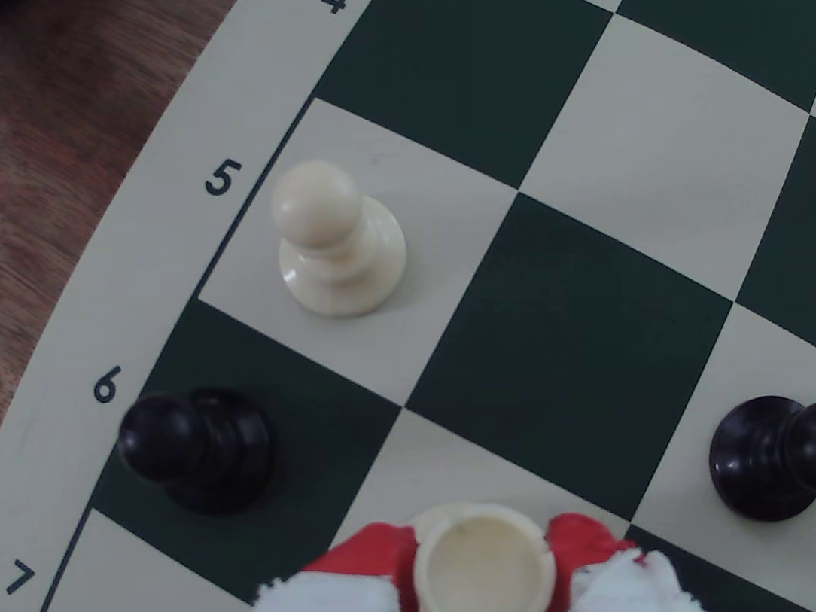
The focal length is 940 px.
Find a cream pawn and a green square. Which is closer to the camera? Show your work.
Cream pawn: at (337, 239), depth ~ 11.5 cm
Green square: at (569, 351), depth ~ 13.8 cm
Comparison: 11.5 < 13.8
Closer: cream pawn
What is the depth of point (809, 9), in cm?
14.7
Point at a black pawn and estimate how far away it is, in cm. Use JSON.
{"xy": [194, 447], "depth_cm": 11.1}
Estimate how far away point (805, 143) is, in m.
0.14
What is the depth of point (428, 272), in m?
0.14
